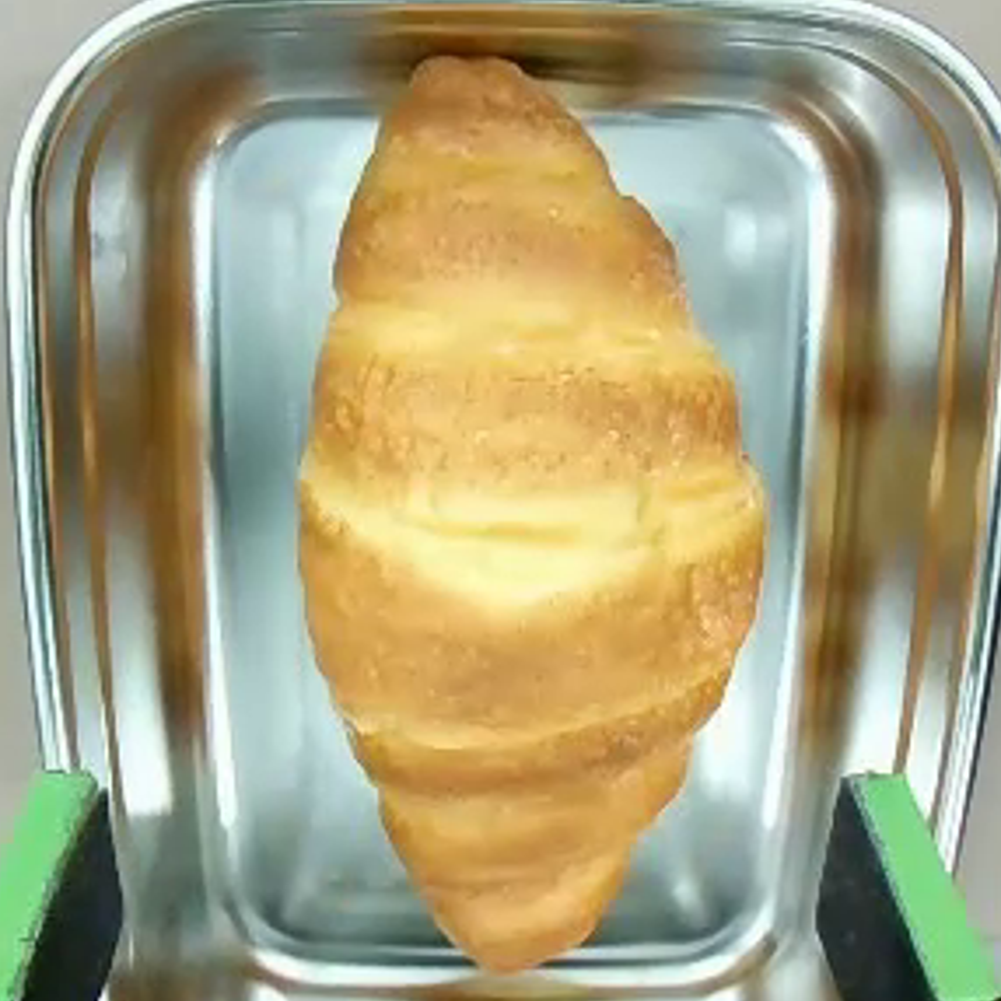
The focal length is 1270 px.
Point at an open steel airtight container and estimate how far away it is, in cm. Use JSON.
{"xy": [99, 638], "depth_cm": 17.1}
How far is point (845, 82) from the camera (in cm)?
16.3
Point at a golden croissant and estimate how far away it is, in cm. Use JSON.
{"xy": [530, 512], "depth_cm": 16.0}
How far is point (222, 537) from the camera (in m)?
0.212
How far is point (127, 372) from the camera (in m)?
0.178
